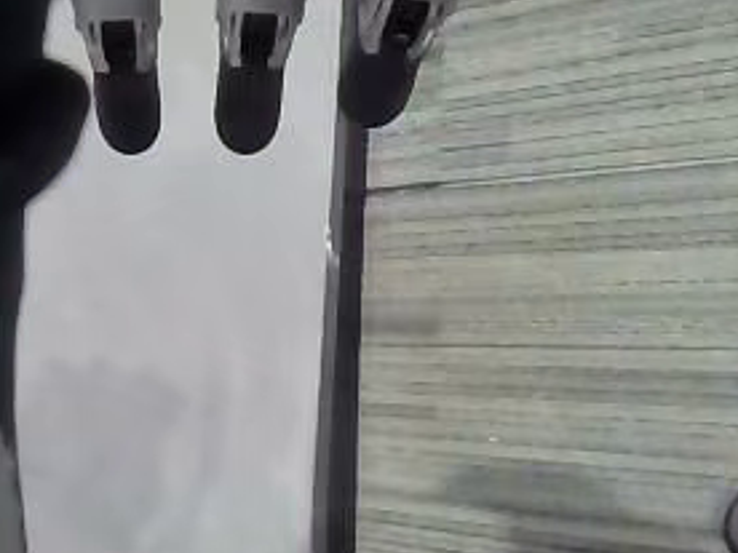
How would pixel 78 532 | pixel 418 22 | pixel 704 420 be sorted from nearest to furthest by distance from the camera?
pixel 418 22, pixel 78 532, pixel 704 420

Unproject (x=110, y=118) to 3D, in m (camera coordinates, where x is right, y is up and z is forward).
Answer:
(-0.047, 0.029, 0.145)

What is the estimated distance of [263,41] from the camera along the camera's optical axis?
0.494 feet

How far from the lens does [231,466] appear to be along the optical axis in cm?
55.0

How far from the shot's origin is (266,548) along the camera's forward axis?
1.950 feet

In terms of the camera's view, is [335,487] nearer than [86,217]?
No

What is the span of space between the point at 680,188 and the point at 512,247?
0.12 m

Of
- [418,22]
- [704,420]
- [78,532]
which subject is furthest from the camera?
[704,420]

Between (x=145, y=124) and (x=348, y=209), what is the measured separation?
581mm

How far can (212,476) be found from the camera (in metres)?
0.53

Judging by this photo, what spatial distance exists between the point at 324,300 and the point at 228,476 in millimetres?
195

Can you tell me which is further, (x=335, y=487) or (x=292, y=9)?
(x=335, y=487)

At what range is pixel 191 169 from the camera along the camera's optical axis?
0.51 m

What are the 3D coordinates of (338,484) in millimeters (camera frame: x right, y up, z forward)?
(-26, -177, 689)

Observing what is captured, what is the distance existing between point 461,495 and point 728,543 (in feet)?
0.57

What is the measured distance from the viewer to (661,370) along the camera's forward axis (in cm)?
63.5

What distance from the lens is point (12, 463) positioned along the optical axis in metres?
0.07

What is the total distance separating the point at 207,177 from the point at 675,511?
1.291ft

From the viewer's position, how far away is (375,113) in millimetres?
170

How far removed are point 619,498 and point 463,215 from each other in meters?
0.25

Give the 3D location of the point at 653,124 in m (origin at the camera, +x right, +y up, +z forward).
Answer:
(0.200, 0.110, 0.671)

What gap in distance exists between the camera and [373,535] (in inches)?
27.06

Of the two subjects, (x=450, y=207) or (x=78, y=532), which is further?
(x=450, y=207)
